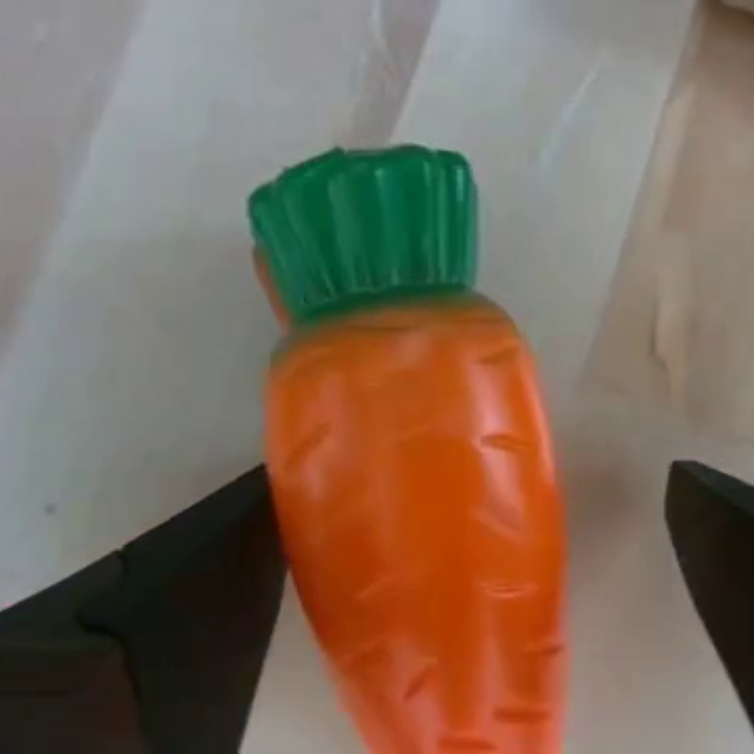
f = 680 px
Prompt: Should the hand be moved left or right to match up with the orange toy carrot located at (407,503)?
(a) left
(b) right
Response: a

